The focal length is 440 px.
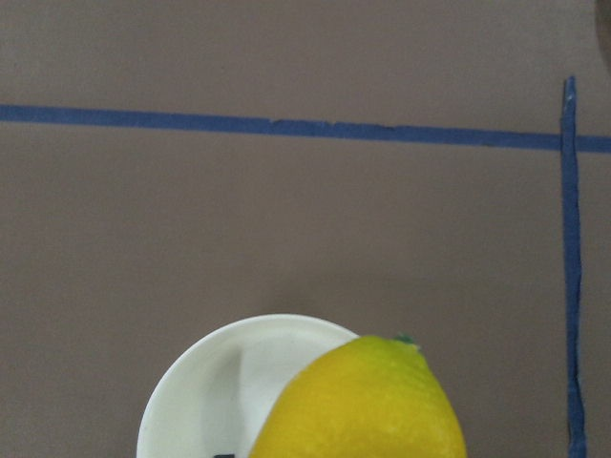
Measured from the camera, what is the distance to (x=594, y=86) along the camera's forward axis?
25.6cm

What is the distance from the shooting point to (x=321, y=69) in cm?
25.6

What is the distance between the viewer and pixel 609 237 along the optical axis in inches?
9.71

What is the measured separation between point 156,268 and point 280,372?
88 mm

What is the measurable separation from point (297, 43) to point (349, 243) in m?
0.121

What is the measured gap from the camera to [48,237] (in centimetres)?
24.5

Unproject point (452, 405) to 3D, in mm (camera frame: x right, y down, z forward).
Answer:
(77, 93, 234)

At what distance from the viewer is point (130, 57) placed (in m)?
0.257

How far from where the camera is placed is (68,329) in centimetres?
24.0

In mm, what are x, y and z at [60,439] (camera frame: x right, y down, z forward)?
(-129, 110, 233)

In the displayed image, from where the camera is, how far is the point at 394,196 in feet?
0.814

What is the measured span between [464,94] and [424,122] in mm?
29

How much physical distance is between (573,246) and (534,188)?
0.038 meters

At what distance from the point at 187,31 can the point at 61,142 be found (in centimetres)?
9.6

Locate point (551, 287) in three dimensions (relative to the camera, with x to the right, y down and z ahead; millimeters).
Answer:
(135, 31, 242)

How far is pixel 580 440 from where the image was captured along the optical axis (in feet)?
0.762

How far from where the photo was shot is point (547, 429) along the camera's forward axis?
0.766 ft

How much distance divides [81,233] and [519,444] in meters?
0.262
